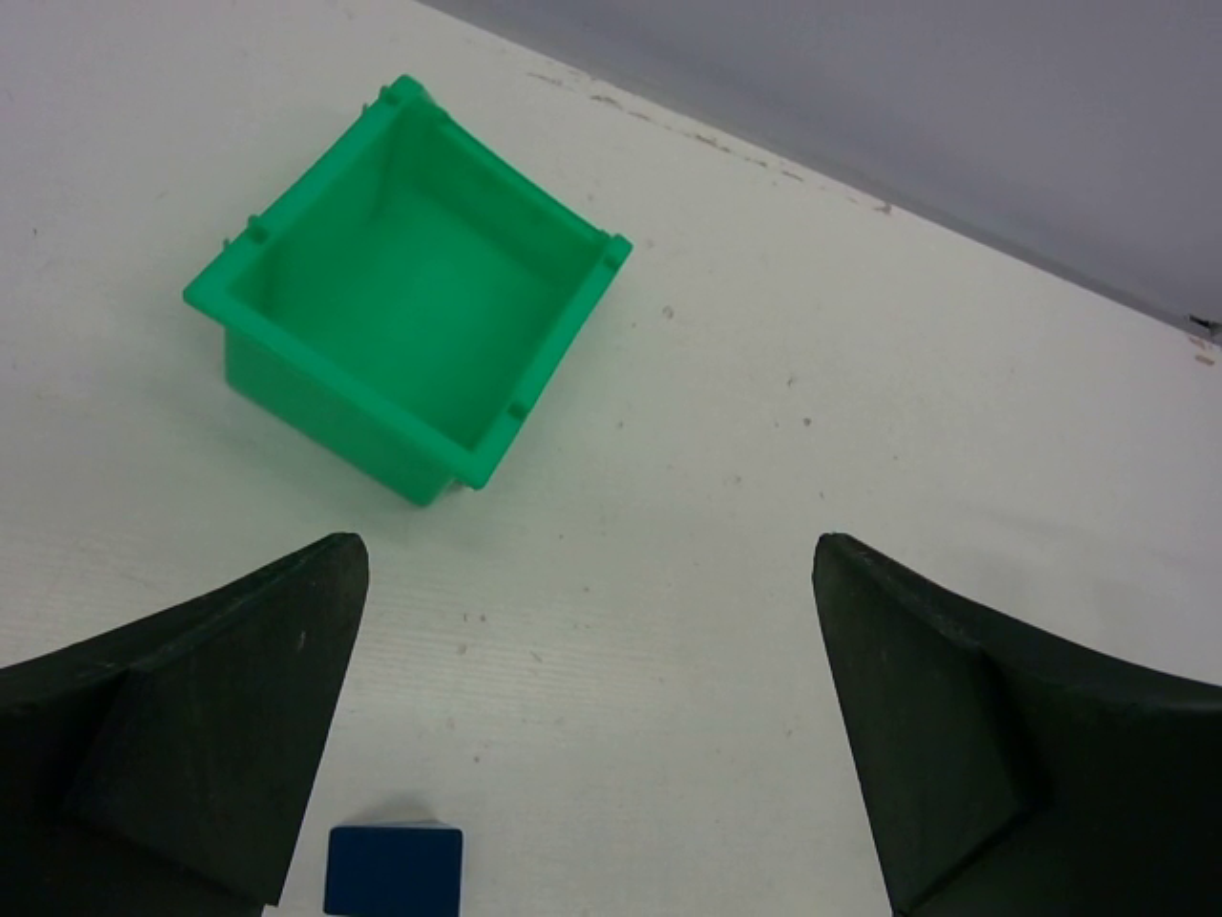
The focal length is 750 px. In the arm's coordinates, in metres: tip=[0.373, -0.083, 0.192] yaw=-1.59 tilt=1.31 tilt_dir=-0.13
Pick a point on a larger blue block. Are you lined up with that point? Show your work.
Larger blue block: pixel (388, 870)
Going straight down, the gripper lands at: (408, 709)
Gap right in the image ≈ -0.003 m
Gap up in the image ≈ -0.059 m
Image right, in the arm's axes = (cos(yaw), sin(yaw)) = (cos(-1.59), sin(-1.59)) = (-0.019, -1.000)
Image up, in the arm's axes = (-sin(yaw), cos(yaw)) = (1.000, -0.019)
Move = gap right × image right + gap up × image up = -0.003 × (-0.019, -1.000) + (-0.059) × (1.000, -0.019) = (-0.059, 0.004) m
Target = tip + move = (0.373, -0.083) + (-0.059, 0.004) = (0.314, -0.079) m
Length of the move = √((-0.059)² + 0.004²) = 0.059 m
Lined up (within 0.02 m)? 0.059 ≥ 0.02, so no
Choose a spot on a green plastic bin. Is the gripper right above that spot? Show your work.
Green plastic bin: pixel (401, 306)
Going straight down, the gripper lands at: (408, 709)
Gap right in the image ≈ -0.029 m
Gap up in the image ≈ 0.188 m
Image right, in the arm's axes = (cos(yaw), sin(yaw)) = (cos(-1.59), sin(-1.59)) = (-0.019, -1.000)
Image up, in the arm's axes = (-sin(yaw), cos(yaw)) = (1.000, -0.019)
Move = gap right × image right + gap up × image up = -0.029 × (-0.019, -1.000) + 0.188 × (1.000, -0.019) = (0.189, 0.025) m
Target = tip + move = (0.373, -0.083) + (0.189, 0.025) = (0.562, -0.058) m
Length of the move = √(0.189² + 0.025²) = 0.191 m
Lined up (within 0.02 m)? 0.191 ≥ 0.02, so no
